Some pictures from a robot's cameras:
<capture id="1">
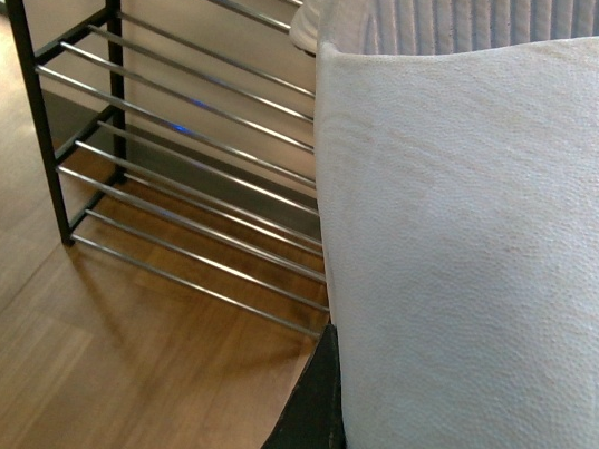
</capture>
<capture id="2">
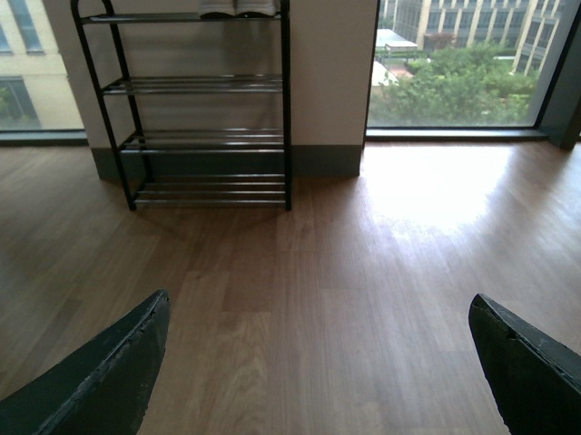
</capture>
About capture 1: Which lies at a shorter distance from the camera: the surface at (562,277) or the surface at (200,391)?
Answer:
the surface at (562,277)
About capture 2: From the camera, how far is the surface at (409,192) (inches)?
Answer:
45.5 in
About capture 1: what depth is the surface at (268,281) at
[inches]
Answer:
27.9 in
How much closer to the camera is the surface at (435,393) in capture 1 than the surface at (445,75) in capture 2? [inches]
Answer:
55.0 in
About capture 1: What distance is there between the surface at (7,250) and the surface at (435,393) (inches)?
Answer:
28.4 in
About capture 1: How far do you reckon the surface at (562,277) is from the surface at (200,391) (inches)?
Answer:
23.1 in
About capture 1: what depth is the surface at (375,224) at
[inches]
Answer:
2.7 in
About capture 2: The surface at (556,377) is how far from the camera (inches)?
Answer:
2.7 in
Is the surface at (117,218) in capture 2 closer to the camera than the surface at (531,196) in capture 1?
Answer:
nope
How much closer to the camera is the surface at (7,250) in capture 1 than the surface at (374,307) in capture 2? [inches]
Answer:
4.6 in
